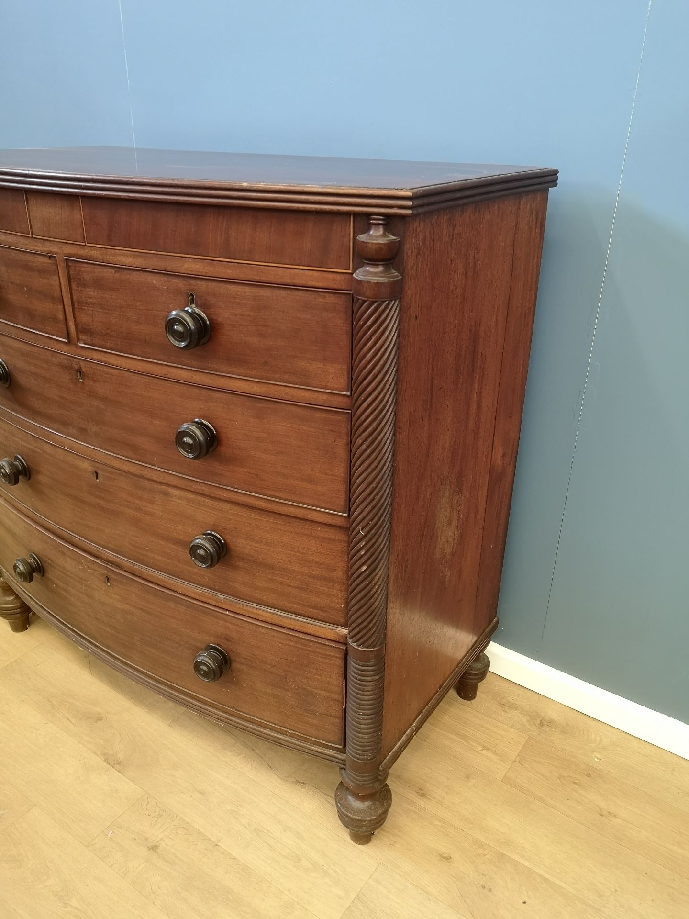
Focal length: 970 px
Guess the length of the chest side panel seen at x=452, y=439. About 0.91 m
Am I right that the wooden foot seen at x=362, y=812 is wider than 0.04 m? Yes
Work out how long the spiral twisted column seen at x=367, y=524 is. About 0.93 m
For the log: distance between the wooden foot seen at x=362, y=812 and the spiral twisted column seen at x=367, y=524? About 0.59 m
